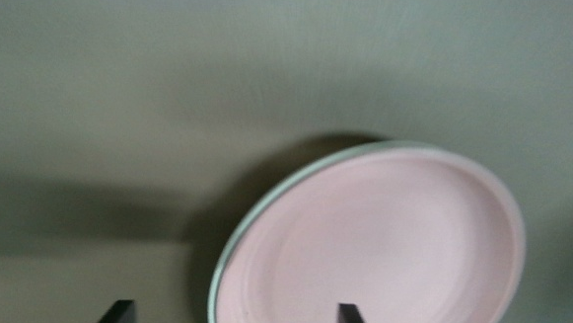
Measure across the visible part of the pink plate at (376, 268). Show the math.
True size: about 20.6 cm
Edge pixels: (208, 315), (522, 226)
Size in the image = sqrt((522 - 208)^2 + (315 - 226)^2) = 326 px
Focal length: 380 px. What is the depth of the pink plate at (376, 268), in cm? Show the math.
Depth = focal length * true size / size in the image = 380 * 20.6 / 326 = 24.0 cm
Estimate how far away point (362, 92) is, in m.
0.216
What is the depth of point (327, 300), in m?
0.256
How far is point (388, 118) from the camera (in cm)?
22.6
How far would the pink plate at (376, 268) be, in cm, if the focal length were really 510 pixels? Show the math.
Depth = focal length * true size / size in the image = 510 * 20.6 / 326 = 32.2 cm
